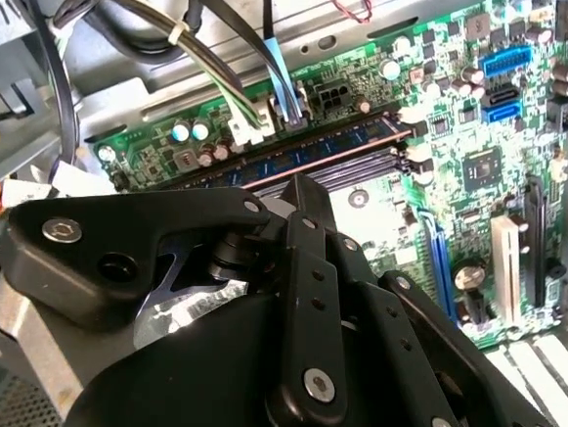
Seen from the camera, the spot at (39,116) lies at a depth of 0.193 meters.
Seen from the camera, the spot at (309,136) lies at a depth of 0.196 meters.
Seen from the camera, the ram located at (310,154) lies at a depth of 0.181 meters.
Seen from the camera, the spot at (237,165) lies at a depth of 0.197 meters.
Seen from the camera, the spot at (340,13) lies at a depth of 0.185 meters.
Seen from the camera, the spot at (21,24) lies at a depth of 0.132 meters.
